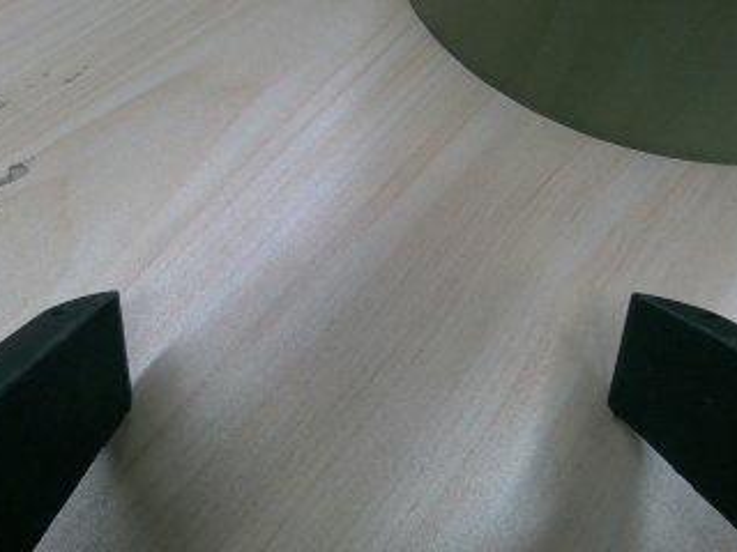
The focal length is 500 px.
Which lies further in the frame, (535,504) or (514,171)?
(514,171)

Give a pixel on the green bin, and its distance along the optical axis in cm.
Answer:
(632, 70), 11.6 cm

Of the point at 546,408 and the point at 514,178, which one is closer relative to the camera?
the point at 546,408

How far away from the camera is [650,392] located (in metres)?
0.084

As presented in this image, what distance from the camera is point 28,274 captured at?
10.5 centimetres

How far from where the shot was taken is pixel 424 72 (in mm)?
141

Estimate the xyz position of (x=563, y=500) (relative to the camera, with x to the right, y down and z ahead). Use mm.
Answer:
(36, 41, 95)

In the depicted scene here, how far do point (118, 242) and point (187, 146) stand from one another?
0.031 m

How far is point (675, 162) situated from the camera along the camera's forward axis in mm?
133

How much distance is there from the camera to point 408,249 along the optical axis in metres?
0.115

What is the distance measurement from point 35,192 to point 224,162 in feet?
0.151

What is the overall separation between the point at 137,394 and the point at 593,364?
0.305 ft

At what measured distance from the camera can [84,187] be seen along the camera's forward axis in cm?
11.6

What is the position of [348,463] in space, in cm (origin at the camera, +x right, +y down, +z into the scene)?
(-0.4, 3.5, 9.4)

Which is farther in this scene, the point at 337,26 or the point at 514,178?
the point at 337,26

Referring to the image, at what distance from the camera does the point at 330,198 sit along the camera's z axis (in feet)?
0.393

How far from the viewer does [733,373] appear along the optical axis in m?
0.070

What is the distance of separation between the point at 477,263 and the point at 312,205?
0.133 feet
